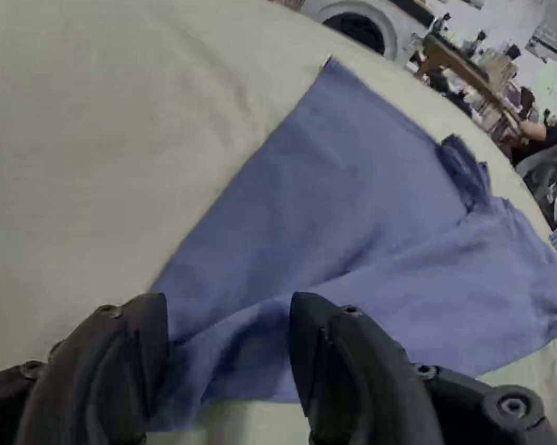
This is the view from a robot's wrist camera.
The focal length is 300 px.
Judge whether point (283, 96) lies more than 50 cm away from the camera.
No
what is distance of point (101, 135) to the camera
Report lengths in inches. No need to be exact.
I'd say 6 in.
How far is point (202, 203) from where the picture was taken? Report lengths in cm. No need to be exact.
It's about 16 cm away.
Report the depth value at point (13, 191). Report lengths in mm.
The depth is 103 mm.
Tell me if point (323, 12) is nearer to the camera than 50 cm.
No
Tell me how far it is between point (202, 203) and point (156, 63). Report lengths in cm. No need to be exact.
My estimate is 15 cm.
